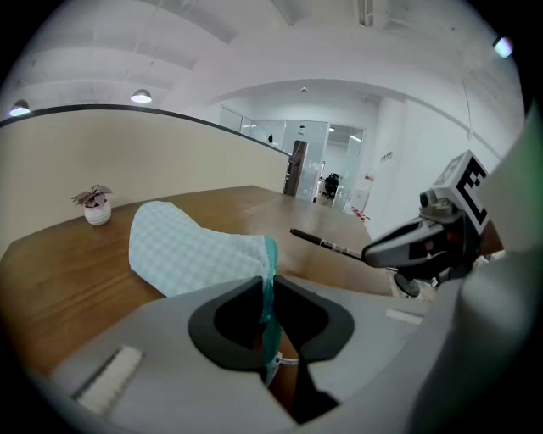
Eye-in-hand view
The estimated depth of pixel (264, 125) from the camera is 3.6 m.
Pixel (316, 235) appears at a camera distance of 0.3 m.
Pixel (316, 235) and pixel (281, 147) sit about 3.9 m from each other.
